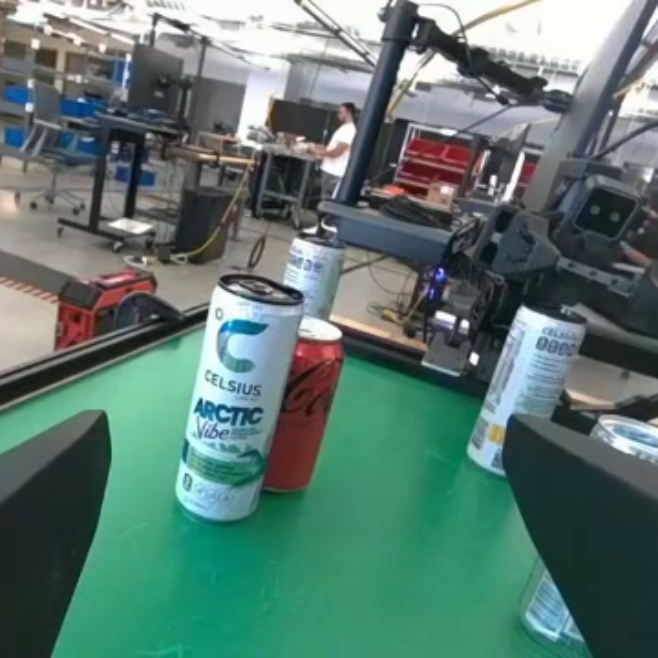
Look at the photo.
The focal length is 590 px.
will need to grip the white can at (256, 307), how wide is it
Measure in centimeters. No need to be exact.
About 5 cm.

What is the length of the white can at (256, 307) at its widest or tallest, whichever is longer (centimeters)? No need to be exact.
About 16 cm.

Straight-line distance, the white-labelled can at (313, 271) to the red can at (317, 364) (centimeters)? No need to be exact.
About 21 cm.

